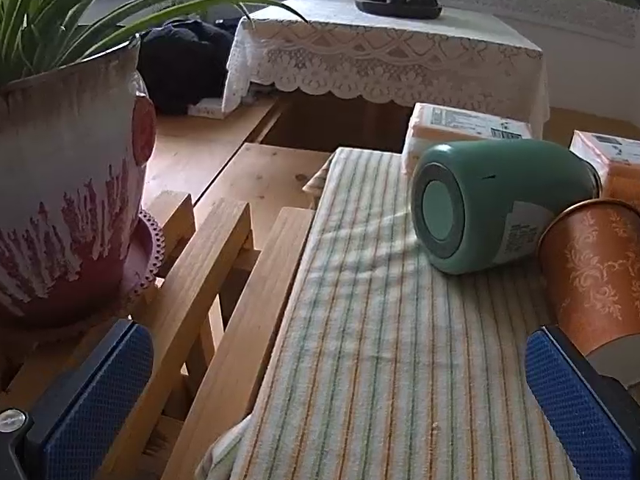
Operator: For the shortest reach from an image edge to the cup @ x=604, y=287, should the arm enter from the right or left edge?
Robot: right
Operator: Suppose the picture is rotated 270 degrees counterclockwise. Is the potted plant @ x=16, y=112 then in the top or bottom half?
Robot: top
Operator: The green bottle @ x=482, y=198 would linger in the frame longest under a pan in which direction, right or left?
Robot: right
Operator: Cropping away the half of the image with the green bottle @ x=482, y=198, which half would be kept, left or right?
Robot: left
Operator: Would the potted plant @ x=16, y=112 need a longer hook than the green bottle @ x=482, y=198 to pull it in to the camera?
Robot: no
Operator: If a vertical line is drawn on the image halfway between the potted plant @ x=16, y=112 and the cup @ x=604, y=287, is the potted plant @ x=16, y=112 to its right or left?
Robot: left
